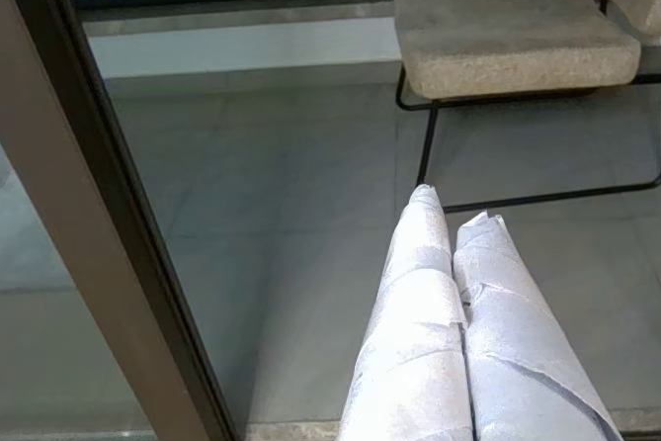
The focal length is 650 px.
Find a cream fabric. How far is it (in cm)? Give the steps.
Location: (506, 33)
Edges: (398, 39), (614, 24)
Apparent span = √((614 − 398)² + (39 − 24)²) = 217 px
Real span ≈ 52.3 cm
Depth = focal length × real span / apparent span = 650 × 52.3 / 217 = 156.7 cm
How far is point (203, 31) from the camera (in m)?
2.181
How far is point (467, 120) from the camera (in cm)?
198.7
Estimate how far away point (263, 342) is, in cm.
140.4
